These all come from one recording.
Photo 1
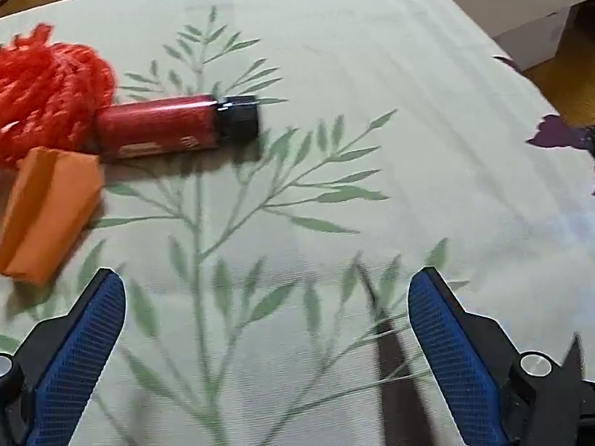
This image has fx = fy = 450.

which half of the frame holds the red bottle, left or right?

left

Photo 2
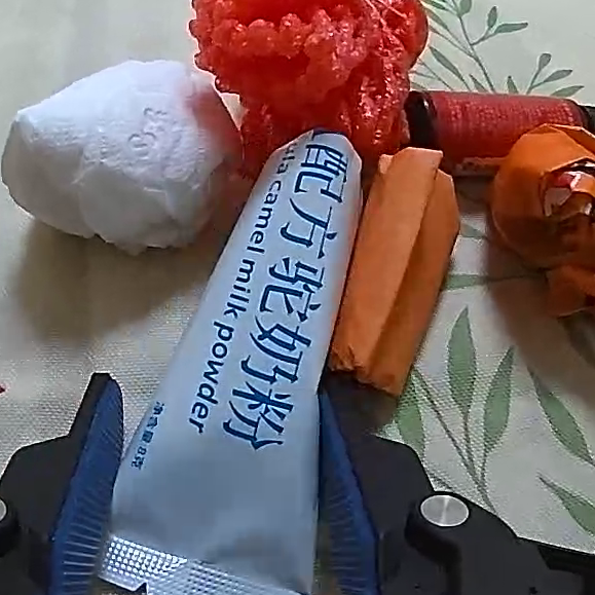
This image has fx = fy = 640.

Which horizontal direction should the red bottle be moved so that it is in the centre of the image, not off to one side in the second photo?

left

